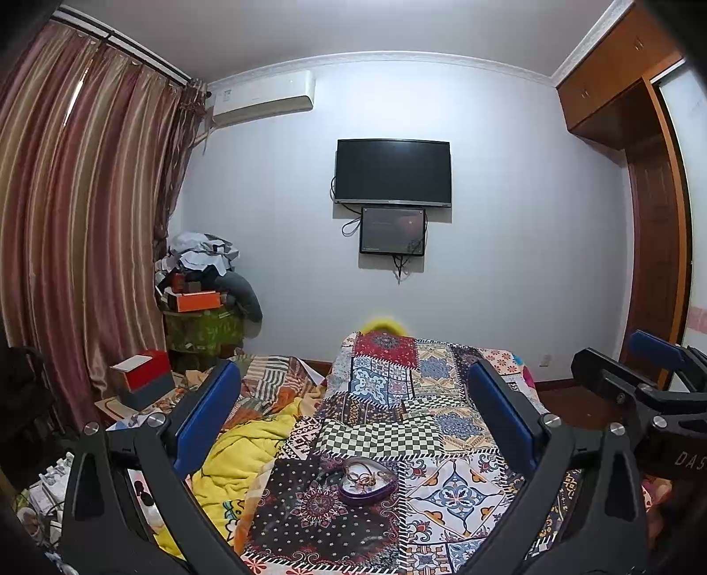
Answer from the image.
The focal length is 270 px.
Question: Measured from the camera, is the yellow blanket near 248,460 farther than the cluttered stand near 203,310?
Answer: Nope

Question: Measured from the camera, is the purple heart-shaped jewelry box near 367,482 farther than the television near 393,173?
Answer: Nope

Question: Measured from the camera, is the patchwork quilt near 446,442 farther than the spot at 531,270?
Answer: Nope

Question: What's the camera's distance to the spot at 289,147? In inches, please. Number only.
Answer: 67.4

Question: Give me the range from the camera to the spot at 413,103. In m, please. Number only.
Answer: 1.558

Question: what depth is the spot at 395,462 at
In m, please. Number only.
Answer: 0.437

